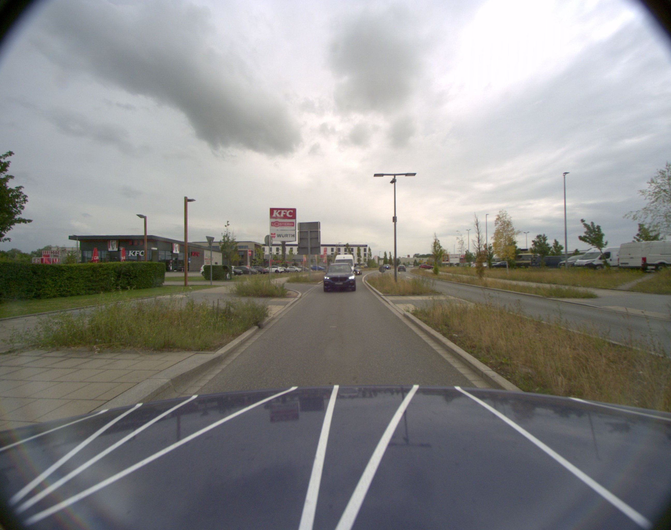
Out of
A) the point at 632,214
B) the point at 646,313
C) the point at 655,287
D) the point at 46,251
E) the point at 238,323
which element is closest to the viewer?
the point at 238,323

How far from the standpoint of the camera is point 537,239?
95.8 ft

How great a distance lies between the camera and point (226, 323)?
601cm

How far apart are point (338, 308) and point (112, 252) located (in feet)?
175

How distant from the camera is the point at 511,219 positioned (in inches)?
975

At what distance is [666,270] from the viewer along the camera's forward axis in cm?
1771

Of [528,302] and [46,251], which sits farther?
[46,251]

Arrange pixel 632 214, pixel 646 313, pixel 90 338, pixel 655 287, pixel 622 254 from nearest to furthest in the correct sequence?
pixel 90 338 < pixel 646 313 < pixel 655 287 < pixel 632 214 < pixel 622 254

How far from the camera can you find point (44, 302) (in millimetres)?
8966

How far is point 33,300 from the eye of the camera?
29.0 feet

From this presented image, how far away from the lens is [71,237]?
136 feet

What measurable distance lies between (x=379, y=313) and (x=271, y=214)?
72.0m

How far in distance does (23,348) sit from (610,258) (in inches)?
1493

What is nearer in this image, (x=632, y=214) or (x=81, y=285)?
(x=81, y=285)

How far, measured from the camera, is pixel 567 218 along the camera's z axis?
2517cm

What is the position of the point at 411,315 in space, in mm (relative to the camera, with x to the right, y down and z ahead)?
(2337, 1492, 7386)

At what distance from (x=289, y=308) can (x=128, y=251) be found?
49.4 metres

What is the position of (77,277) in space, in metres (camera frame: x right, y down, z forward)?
(-11.12, 0.40, 10.09)

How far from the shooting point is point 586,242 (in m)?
20.9

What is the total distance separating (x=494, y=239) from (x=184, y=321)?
1204 inches

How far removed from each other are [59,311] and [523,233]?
111 ft

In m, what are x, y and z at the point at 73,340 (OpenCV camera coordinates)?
(-4.58, 1.27, 4.10)

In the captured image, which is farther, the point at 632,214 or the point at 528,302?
the point at 632,214
